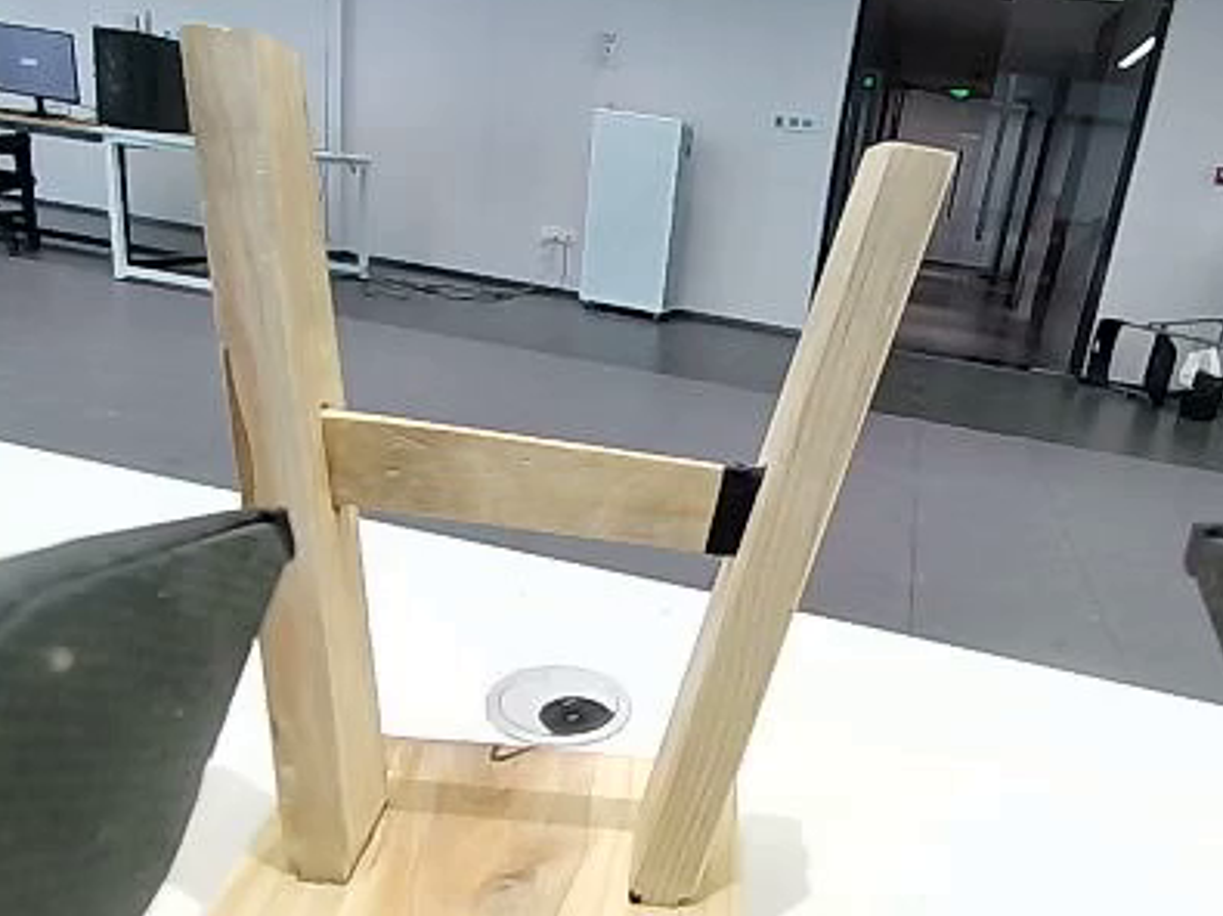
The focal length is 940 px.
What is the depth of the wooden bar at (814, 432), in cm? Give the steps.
Actual span ≈ 21.9 cm
Edges: (649, 903), (914, 147)
Apparent span = sqrt((914 - 649)^2 + (903 - 147)^2) = 801 px
Depth = focal length * actual span / apparent span = 940 * 21.9 / 801 = 25.7 cm
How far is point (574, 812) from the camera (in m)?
0.292
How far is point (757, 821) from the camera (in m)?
0.322
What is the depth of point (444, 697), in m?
0.368
